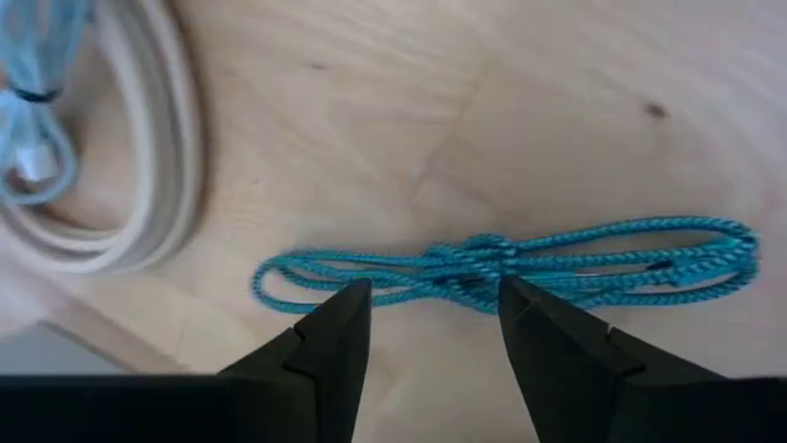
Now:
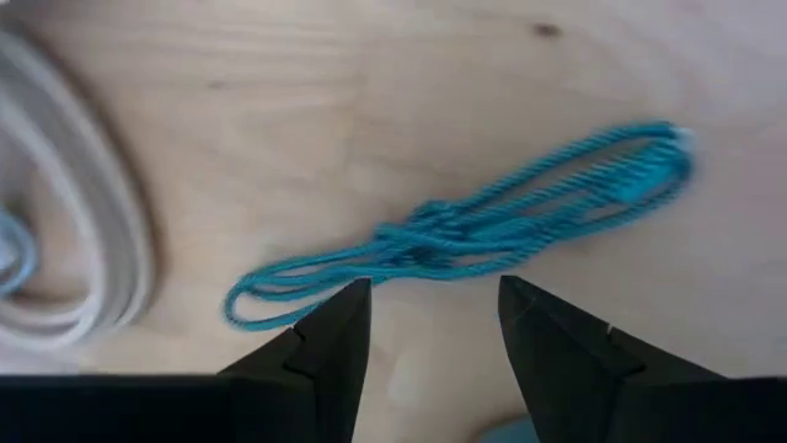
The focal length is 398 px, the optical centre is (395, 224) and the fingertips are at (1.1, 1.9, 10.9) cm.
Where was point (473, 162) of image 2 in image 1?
[545, 209]
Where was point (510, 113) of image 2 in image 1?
[596, 175]
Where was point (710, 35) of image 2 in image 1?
out of view
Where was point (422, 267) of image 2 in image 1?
[464, 294]
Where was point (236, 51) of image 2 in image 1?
[350, 40]
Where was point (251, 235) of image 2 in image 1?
[300, 216]
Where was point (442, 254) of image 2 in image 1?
[488, 286]
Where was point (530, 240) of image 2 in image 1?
[579, 297]
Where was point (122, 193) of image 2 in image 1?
[190, 143]
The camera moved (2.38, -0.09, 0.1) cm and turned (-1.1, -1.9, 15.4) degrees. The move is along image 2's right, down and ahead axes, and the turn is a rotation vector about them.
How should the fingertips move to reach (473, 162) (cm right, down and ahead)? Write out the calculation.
Match in image 1: (545, 209)
Lens distortion: small
Corrected for the turn = (545, 209) rotated by (1.1, 1.9, -15.4) degrees = (550, 160)
Disparity in x = 550 - 473 = 77 px
Pixels from centre = 550 - 395 = 155 px
Depth = (focal length × move right - pixels from centre × move ahead) / disparity = (398 × 2.38 - 155 × 0.1) / 77 = (947.24 - 15.5) / 77 = 931.74 / 77 = 12.1 cm
Right of the camera = (x - centre x) × depth / focal length = (473 - 395) × 12.1 / 398 = 2.4 cm
Down from the camera = (y - centre y) × depth / focal length = (162 - 224) × 12.1 / 398 = -1.9 cm
Offset = (right, down, depth) - fingertips = (2.4, -1.9, 12.1) - (1.1, 1.9, 10.9) = (1.3, -3.8, 1.2) cm
Between the fingers? no
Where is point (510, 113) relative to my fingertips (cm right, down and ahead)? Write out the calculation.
Match in image 1: (596, 175)
Lens distortion: small
Corrected for the turn = (596, 175) rotated by (1.1, 1.9, -15.4) degrees = (592, 112)
Disparity in x = 592 - 510 = 82 px
Pixels from centre = 592 - 395 = 197 px
Depth = (focal length × move right - pixels from centre × move ahead) / disparity = (398 × 2.38 - 197 × 0.1) / 82 = (947.24 - 19.7) / 82 = 927.54 / 82 = 11.3 cm
Right of the camera = (x - centre x) × depth / focal length = (510 - 395) × 11.3 / 398 = 3.3 cm
Down from the camera = (y - centre y) × depth / focal length = (113 - 224) × 11.3 / 398 = -3.2 cm
Offset = (right, down, depth) - fingertips = (3.3, -3.2, 11.3) - (1.1, 1.9, 10.9) = (2.2, -5.1, 0.4) cm
Between the fingers? no
